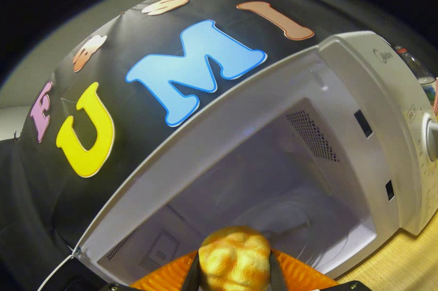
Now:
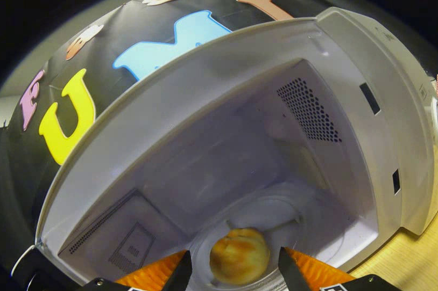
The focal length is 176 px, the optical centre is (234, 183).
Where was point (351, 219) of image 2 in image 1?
[354, 222]
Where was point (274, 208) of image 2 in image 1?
[288, 213]
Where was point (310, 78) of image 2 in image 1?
[311, 112]
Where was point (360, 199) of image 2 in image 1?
[358, 206]
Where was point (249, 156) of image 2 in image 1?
[264, 166]
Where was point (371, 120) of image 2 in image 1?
[364, 142]
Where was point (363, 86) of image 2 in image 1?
[357, 113]
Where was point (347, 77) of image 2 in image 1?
[343, 107]
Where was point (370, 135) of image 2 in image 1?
[362, 155]
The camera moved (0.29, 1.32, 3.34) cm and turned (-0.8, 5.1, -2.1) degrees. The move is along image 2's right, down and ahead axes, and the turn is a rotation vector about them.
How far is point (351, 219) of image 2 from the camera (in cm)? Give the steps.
Match in image 1: (354, 222)
Lens distortion: too large to triangulate
Estimated depth ≈ 15.8 cm
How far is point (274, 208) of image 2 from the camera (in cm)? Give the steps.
Match in image 1: (288, 213)
Lens distortion: too large to triangulate
Estimated depth ≈ 24.3 cm
